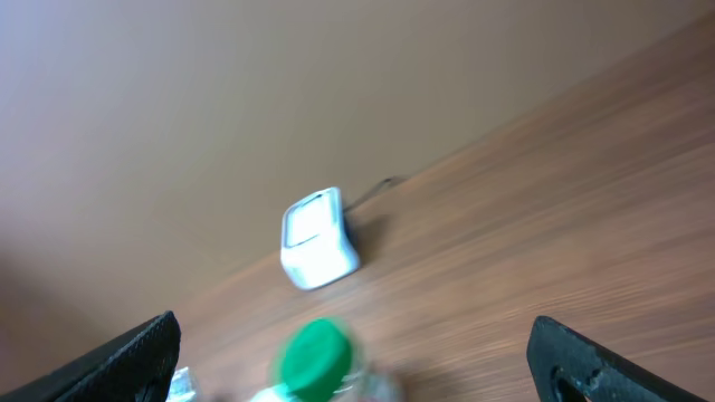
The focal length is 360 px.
Q1. Find out if pixel (331, 343) is farther than 700 millimeters from the camera
A1. no

Q2. Find out if pixel (208, 31) is farther than 220 millimeters from the camera
A2. yes

Q3. Find out if pixel (539, 22) is farther than 900 millimeters from the camera
A3. no

